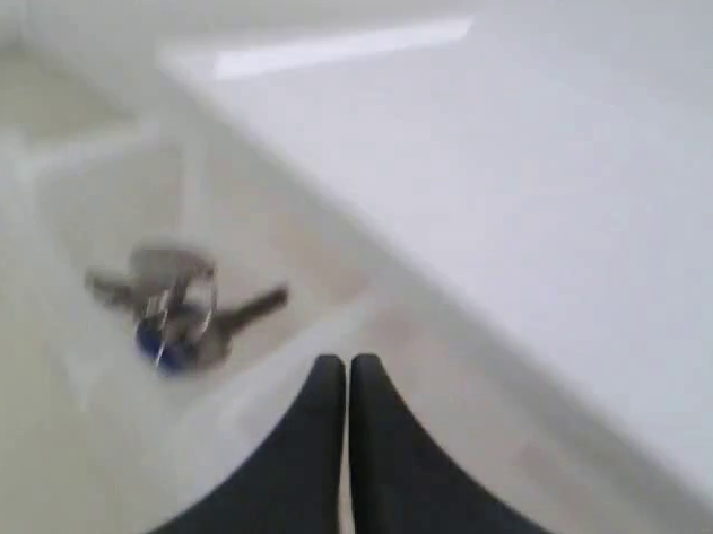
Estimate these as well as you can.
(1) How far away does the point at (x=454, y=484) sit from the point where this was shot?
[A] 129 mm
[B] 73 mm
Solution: [B] 73 mm
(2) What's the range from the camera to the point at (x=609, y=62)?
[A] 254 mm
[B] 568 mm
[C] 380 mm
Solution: [C] 380 mm
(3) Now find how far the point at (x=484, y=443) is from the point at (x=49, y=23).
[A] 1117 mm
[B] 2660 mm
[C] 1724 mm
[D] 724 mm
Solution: [D] 724 mm
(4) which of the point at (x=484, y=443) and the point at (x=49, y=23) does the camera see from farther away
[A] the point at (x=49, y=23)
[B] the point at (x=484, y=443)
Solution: [A] the point at (x=49, y=23)
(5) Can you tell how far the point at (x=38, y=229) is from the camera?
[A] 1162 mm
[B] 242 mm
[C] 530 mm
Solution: [C] 530 mm
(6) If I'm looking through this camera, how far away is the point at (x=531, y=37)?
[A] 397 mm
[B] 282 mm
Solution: [A] 397 mm
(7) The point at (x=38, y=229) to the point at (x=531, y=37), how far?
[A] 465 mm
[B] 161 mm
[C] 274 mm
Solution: [A] 465 mm
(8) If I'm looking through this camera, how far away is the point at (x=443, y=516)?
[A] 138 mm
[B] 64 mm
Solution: [B] 64 mm
